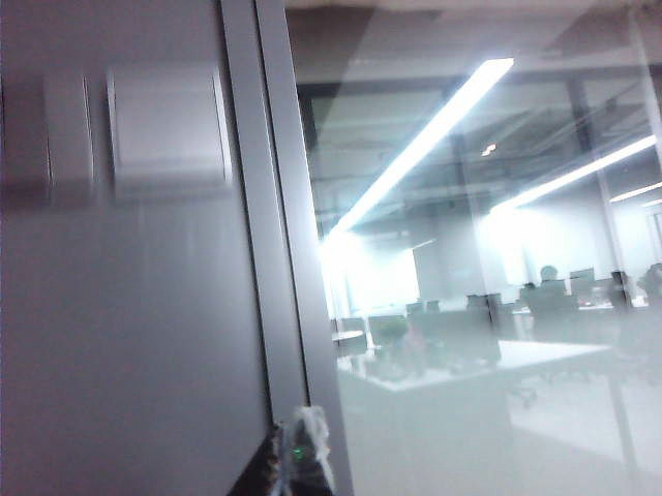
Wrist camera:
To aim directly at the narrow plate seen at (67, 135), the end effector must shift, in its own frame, down.
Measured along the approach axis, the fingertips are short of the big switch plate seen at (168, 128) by 29.6 cm.
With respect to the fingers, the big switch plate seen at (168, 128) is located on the left.
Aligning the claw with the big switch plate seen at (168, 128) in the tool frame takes 12.9 cm to the left and 3.2 cm down.
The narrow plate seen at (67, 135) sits 33.2 cm from the gripper's fingertips.
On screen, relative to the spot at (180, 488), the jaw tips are higher.
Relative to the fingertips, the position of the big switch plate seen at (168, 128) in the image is higher.
